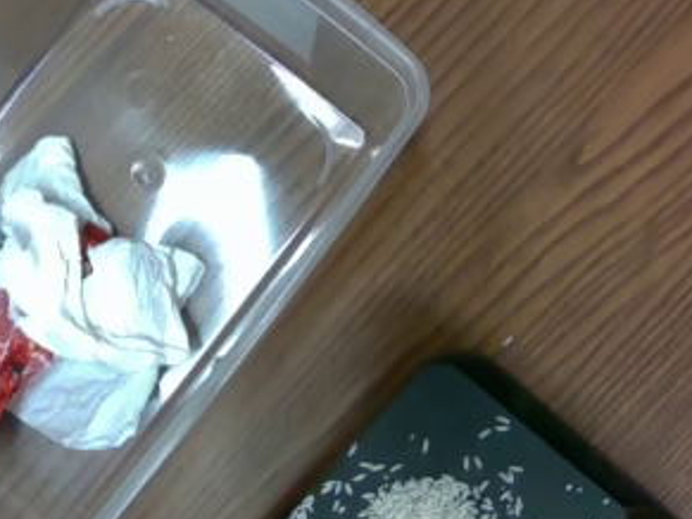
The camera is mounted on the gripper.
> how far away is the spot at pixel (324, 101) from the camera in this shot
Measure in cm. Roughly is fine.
39 cm
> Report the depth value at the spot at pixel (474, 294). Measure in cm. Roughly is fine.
39 cm
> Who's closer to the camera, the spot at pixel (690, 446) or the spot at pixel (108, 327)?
The spot at pixel (108, 327)
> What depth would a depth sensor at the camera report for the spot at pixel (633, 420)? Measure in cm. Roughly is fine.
39 cm
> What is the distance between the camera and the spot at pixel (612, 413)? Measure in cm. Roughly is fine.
39 cm
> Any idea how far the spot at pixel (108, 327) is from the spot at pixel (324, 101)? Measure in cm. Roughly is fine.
15 cm
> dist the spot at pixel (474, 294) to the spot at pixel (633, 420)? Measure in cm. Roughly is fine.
10 cm
